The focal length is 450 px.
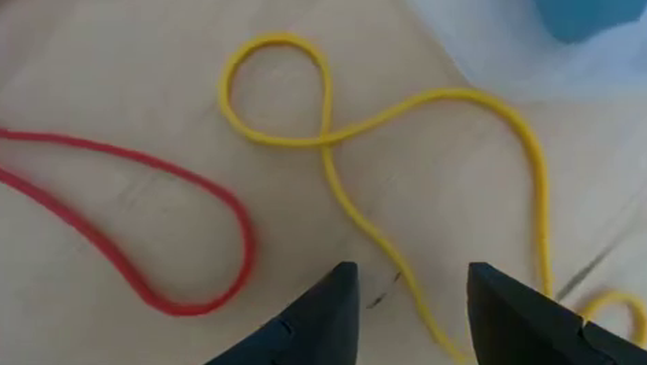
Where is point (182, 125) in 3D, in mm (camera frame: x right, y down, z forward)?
(-30, -12, 100)

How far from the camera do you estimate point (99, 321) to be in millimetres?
99

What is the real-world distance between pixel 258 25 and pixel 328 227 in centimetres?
4.8

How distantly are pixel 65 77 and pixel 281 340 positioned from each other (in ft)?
0.240

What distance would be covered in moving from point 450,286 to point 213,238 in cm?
5.7

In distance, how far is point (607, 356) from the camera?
2.27 inches

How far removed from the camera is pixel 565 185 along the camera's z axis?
0.109m

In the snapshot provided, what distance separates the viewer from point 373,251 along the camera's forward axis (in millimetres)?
104

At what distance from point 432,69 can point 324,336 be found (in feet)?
0.223

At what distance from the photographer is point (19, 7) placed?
9.7 centimetres

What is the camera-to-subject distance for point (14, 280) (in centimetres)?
9.7

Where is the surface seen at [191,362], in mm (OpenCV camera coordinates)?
(-30, 41, 101)

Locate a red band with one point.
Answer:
(250, 250)

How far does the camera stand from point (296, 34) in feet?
0.335

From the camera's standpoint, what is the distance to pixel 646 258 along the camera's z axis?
0.111 meters

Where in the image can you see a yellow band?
(326, 139)
